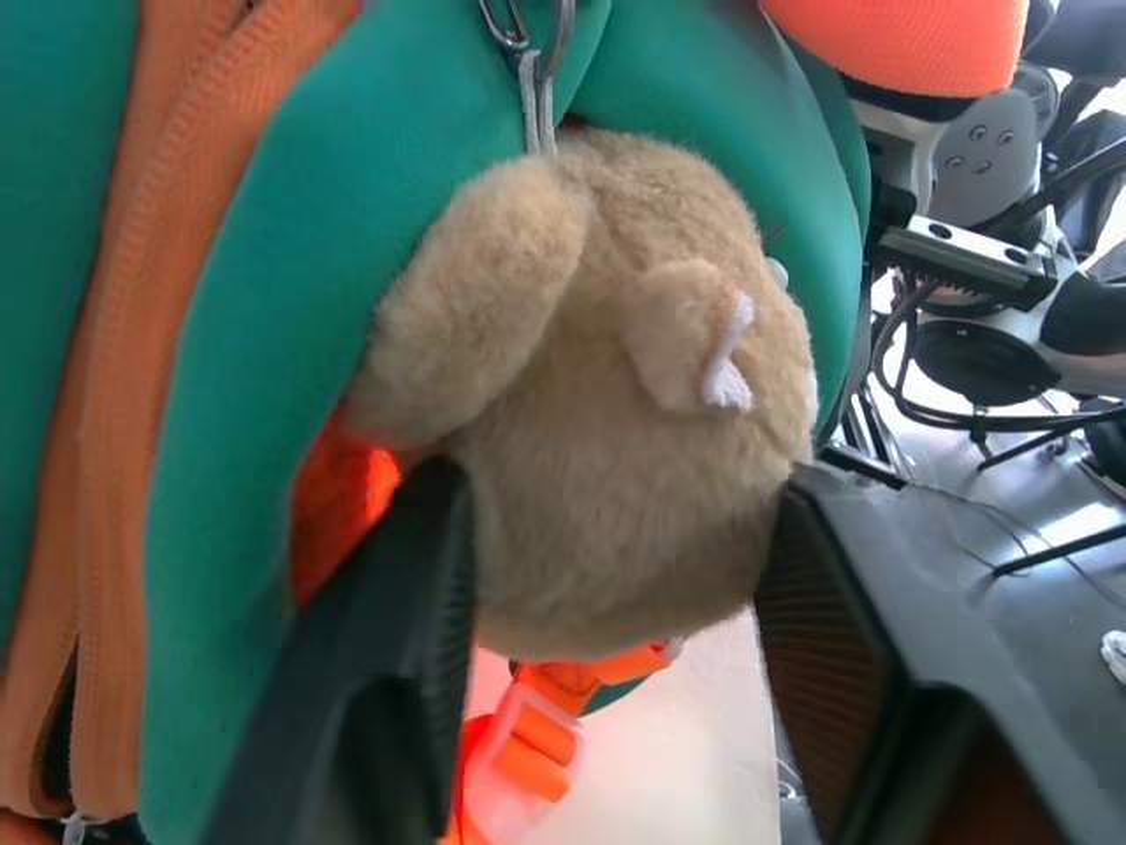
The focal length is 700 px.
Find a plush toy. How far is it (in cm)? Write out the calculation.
Pixel: (600, 474)
Endpoints: (465, 183), (731, 615)
Size in pixels = sqrt((731 - 465)^2 + (615 - 183)^2) = 507 px
True size ≈ 6.4 cm
Depth = focal length * true size / size in pixels = 700 * 6.4 / 507 = 8.8 cm
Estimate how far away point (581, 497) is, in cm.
8.7
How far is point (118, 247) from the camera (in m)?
0.073
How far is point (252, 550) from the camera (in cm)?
7.7
